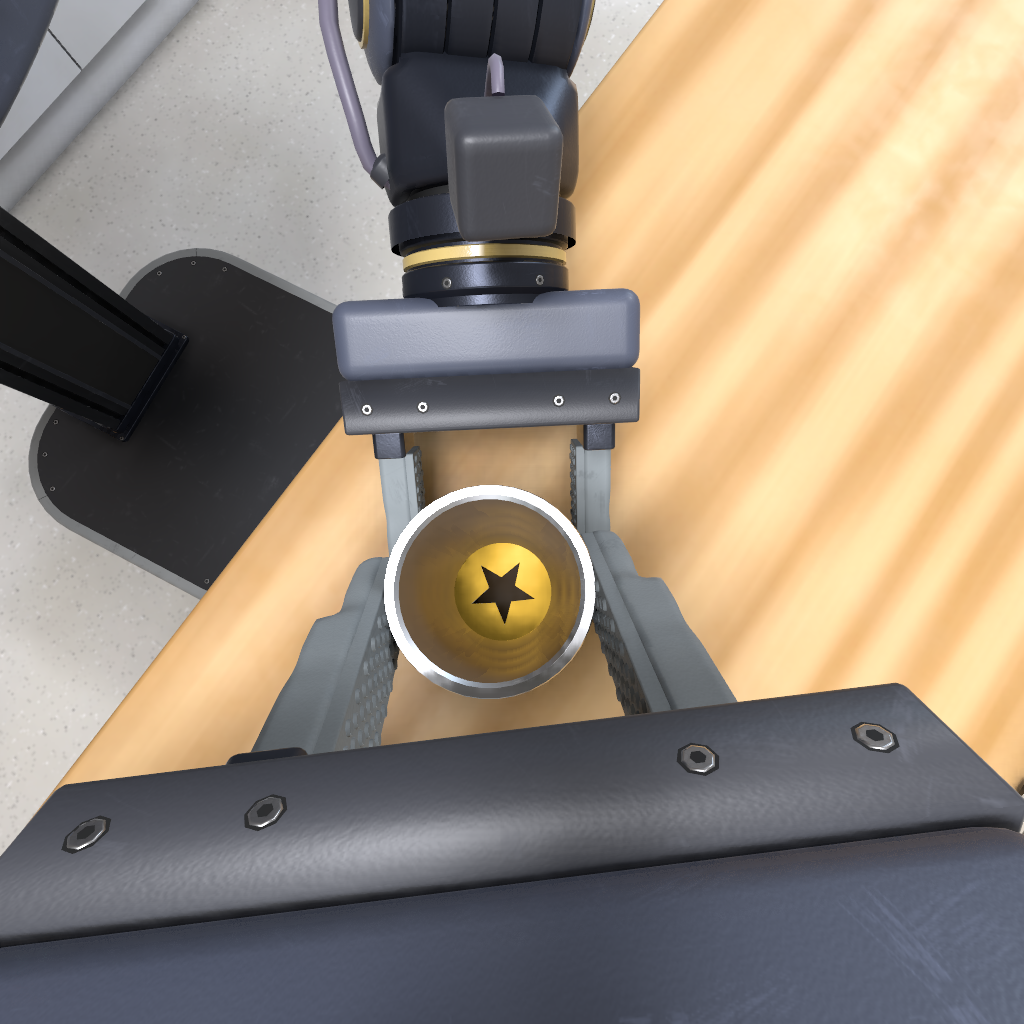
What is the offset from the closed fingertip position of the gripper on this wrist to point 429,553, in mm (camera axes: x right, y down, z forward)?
(-19, -6, 8)

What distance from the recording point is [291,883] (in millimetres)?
58

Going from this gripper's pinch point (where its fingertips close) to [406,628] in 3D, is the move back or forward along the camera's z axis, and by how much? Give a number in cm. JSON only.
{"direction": "back", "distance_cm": 2.4}

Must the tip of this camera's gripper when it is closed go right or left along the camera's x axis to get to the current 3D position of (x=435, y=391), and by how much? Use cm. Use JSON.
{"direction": "left", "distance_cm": 2.2}

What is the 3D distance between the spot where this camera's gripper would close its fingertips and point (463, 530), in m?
0.029

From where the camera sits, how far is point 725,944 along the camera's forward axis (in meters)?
0.048

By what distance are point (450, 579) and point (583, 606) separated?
0.374 feet

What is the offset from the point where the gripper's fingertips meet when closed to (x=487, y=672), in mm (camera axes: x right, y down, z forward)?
(-1, 25, -8)

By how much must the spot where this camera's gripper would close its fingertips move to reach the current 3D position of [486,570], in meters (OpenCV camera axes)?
(-0.007, 0.011, 0.123)

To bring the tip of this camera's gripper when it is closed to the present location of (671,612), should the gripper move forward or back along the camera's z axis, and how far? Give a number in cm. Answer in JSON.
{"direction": "back", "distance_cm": 4.5}

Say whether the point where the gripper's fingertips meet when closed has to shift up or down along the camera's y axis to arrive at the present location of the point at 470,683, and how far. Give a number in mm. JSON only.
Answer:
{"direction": "down", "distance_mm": 23}

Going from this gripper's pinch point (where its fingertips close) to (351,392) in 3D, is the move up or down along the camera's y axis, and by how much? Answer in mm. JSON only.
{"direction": "up", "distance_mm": 62}

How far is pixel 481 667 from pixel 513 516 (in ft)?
0.145

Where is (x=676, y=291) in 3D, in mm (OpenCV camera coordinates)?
(88, -118, 306)

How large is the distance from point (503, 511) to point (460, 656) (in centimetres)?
4.6

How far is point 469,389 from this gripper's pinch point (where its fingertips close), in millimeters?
80

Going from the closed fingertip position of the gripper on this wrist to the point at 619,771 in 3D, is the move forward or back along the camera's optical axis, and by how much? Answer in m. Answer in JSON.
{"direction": "back", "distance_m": 0.097}

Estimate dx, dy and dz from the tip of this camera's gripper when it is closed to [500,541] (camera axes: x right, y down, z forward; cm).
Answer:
(0.1, -0.5, 9.5)

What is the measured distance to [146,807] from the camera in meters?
0.069

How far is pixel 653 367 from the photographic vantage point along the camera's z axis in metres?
0.300
